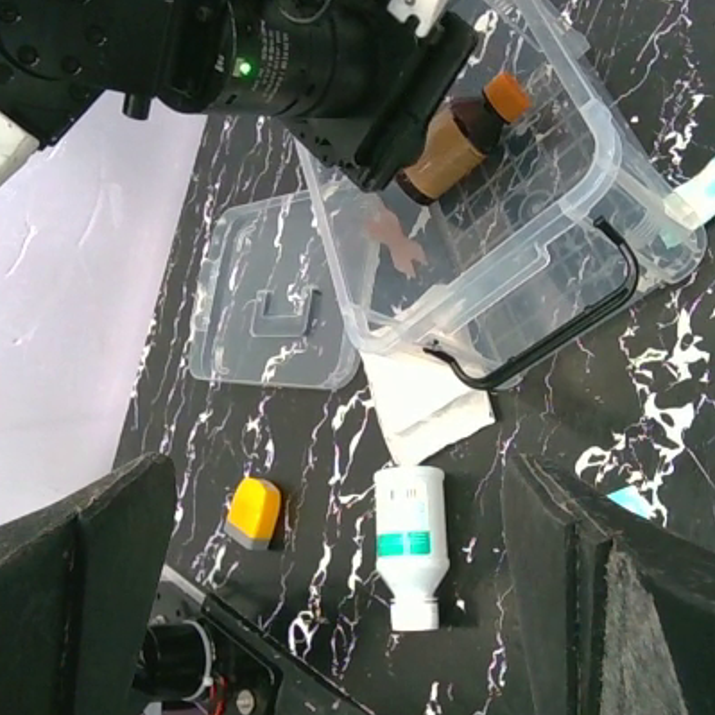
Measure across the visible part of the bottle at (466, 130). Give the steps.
Real span ≈ 10.3 cm
Endpoints: (405, 192), (516, 80)
Span in pixels = √((516 − 405)² + (192 − 80)²) = 158 px
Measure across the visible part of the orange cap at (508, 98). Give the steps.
Real span ≈ 2.9 cm
Endpoints: (494, 79), (521, 115)
Span in pixels = √((521 − 494)² + (115 − 79)²) = 45 px
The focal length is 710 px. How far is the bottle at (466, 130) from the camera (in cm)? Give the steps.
Depth = focal length × real span ÷ span in pixels = 710 × 10.3 ÷ 158 = 46.3 cm
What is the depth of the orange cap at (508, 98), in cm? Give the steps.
Depth = focal length × real span ÷ span in pixels = 710 × 2.9 ÷ 45 = 45.8 cm
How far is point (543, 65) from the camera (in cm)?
47.8
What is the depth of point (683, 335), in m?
0.38
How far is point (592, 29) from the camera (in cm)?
45.6
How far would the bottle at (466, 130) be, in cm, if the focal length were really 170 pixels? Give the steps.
Depth = focal length × real span ÷ span in pixels = 170 × 10.3 ÷ 158 = 11.1 cm
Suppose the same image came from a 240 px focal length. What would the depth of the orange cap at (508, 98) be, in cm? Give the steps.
Depth = focal length × real span ÷ span in pixels = 240 × 2.9 ÷ 45 = 15.5 cm
